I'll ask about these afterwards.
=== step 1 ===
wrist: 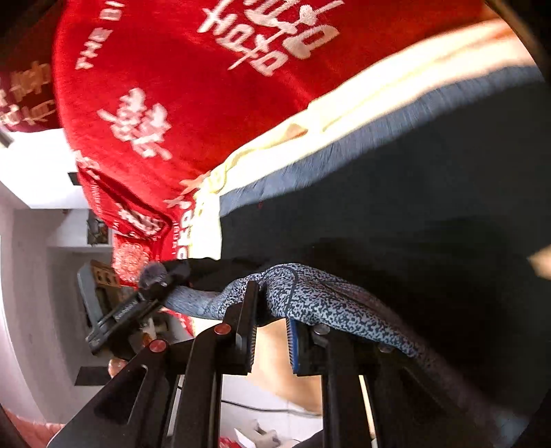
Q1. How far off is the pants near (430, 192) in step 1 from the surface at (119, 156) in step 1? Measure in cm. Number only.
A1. 66.6

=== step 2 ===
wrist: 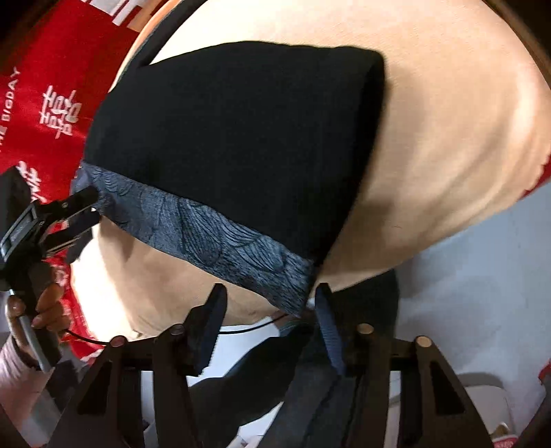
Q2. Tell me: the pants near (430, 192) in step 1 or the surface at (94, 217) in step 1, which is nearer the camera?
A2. pants near (430, 192) in step 1

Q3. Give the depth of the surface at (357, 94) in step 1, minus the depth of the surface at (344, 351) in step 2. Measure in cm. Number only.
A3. 14.8

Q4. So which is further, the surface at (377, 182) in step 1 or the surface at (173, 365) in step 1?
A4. surface at (377, 182) in step 1

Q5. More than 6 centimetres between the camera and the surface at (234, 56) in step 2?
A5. Yep.

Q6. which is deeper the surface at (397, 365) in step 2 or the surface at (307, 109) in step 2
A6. surface at (307, 109) in step 2

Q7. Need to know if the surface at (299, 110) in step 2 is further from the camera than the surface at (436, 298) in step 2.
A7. Nope.

